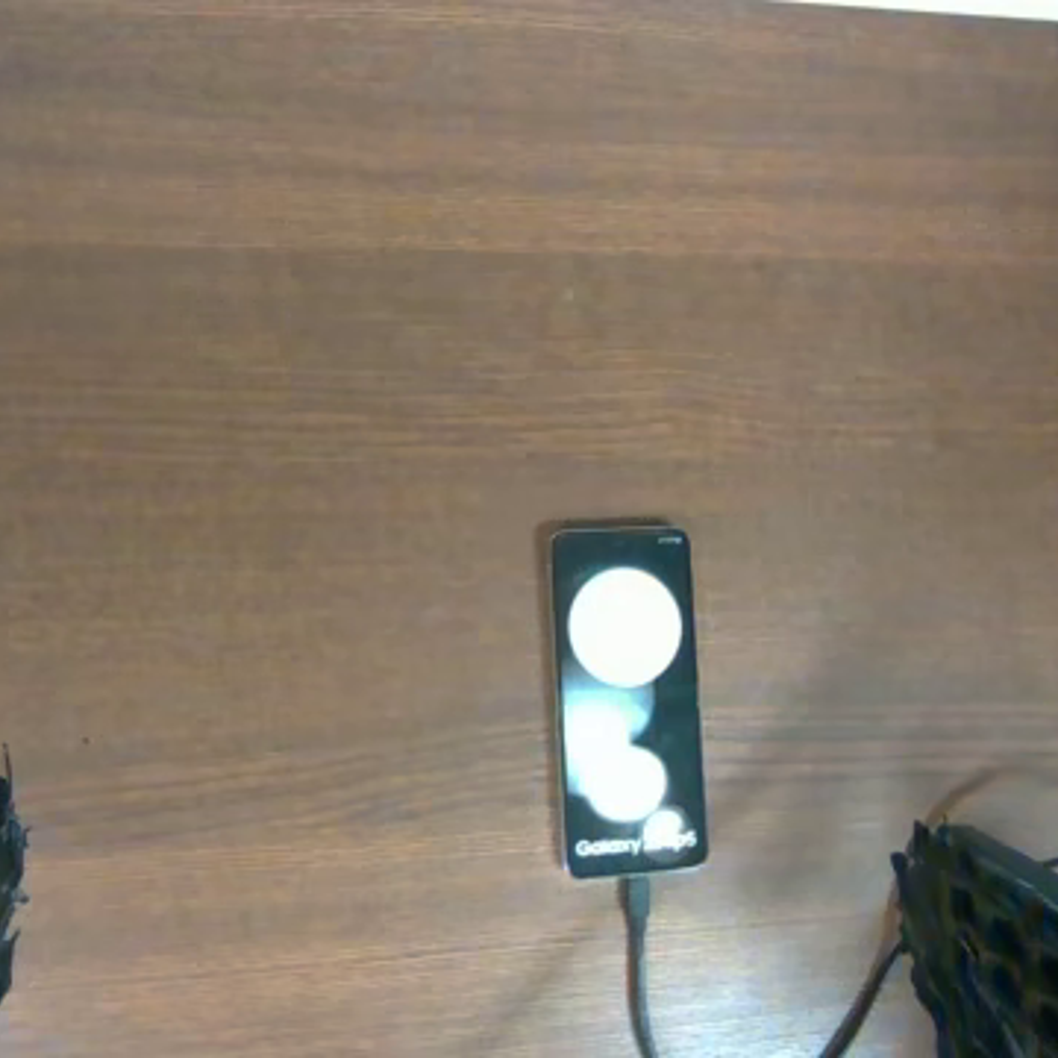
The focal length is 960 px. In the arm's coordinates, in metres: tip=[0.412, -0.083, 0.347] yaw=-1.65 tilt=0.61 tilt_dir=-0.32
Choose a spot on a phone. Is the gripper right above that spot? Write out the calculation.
Phone: pixel (627, 671)
Going straight down, the gripper lands at: (348, 704)
Gap right in the picture ≈ 0.133 m
Gap up in the picture ≈ 0.017 m
Picture right, in the arm's axes = (cos(yaw), sin(yaw)) = (cos(-1.65), sin(-1.65)) = (-0.079, -0.997)
Picture up, in the arm's axes = (-sin(yaw), cos(yaw)) = (0.997, -0.079)
Move = gap right * picture right + gap up * picture up = 0.133 * (-0.079, -0.997) + 0.017 * (0.997, -0.079) = (0.006, -0.134) m
New position = tip + move = (0.412, -0.083) + (0.006, -0.134) = (0.418, -0.217) m
Length of the move = sqrt(0.006^2 + (-0.134)^2) = 0.134 m
Lined up (within 0.02 m)? 0.134 >= 0.02, so no
